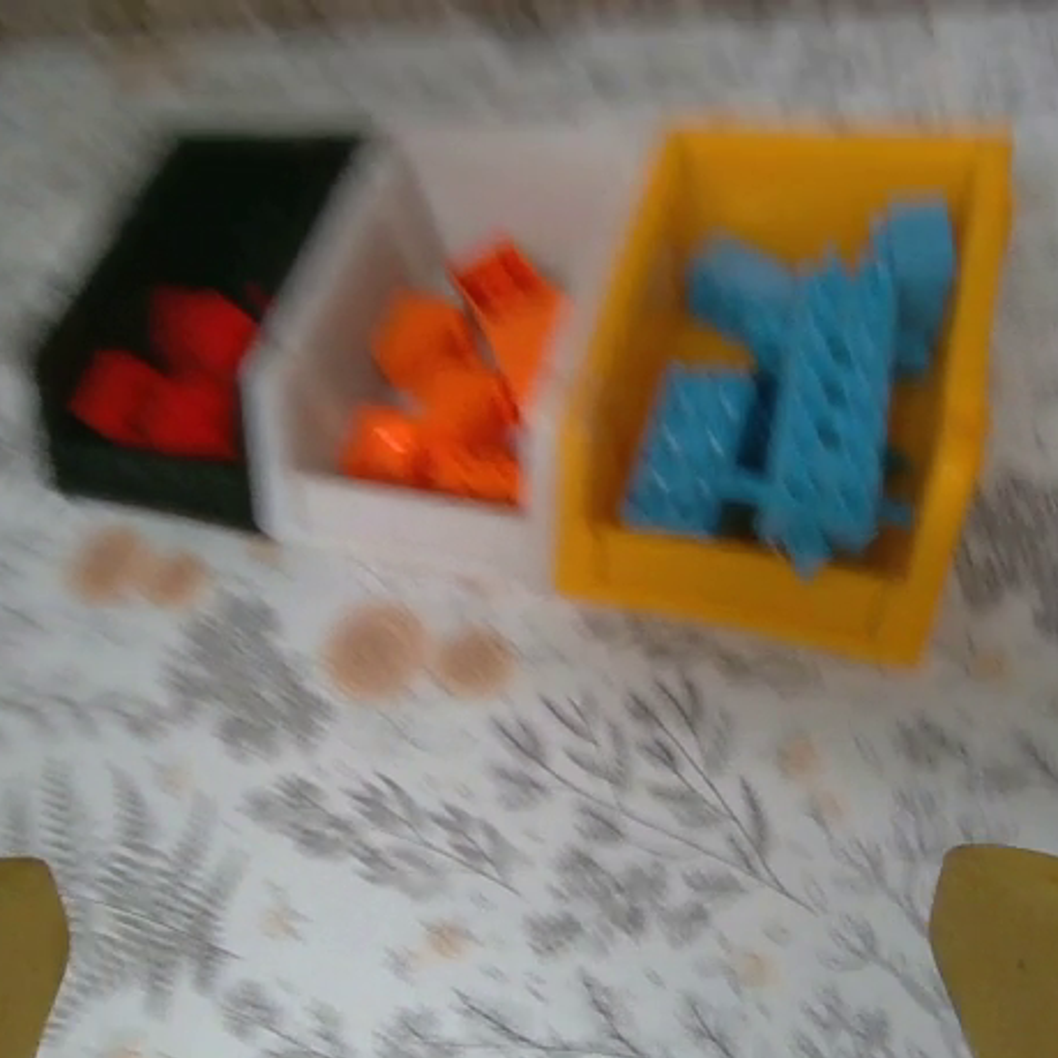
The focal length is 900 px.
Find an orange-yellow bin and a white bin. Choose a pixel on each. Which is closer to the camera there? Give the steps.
Orange-yellow bin: pixel (796, 194), depth ≈ 33.3 cm
White bin: pixel (432, 194), depth ≈ 39.8 cm
Comparison: 33.3 < 39.8
Closer: orange-yellow bin
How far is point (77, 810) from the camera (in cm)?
35.7
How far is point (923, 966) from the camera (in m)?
0.260
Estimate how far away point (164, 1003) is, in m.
0.312
